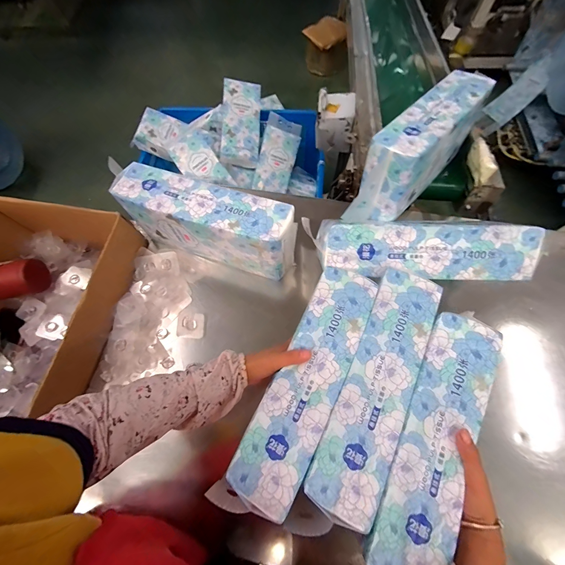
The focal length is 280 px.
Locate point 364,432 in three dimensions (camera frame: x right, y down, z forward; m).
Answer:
(0.105, 0.194, 0.357)

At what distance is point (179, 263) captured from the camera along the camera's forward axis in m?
0.623

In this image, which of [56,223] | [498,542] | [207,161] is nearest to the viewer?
[498,542]

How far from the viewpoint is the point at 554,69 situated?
49.40 inches

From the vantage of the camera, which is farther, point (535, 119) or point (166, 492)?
point (535, 119)

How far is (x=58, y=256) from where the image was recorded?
69.2cm

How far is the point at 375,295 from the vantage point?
0.429m

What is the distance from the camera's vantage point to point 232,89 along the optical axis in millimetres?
1153

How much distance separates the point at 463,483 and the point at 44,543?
1.356 feet

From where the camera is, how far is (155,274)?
24.03 inches

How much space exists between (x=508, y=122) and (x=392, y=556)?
1.998 metres

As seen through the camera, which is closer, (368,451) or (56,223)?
(368,451)

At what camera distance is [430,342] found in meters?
0.398

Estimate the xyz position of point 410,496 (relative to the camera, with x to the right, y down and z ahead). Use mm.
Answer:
(152, 255, 329)

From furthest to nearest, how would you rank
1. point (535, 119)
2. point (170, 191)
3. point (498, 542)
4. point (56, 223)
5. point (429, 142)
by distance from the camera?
point (535, 119)
point (56, 223)
point (170, 191)
point (429, 142)
point (498, 542)

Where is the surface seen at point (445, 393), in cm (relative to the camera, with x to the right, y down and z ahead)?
(21.8, 14.9, 37.0)

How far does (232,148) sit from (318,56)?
1266 millimetres

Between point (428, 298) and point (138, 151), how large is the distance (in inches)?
49.46

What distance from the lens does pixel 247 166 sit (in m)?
1.217

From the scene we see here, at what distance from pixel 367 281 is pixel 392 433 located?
21.2cm

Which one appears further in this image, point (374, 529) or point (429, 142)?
point (429, 142)

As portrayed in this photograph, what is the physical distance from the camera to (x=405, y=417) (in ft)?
1.197

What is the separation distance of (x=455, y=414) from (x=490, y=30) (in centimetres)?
241.2
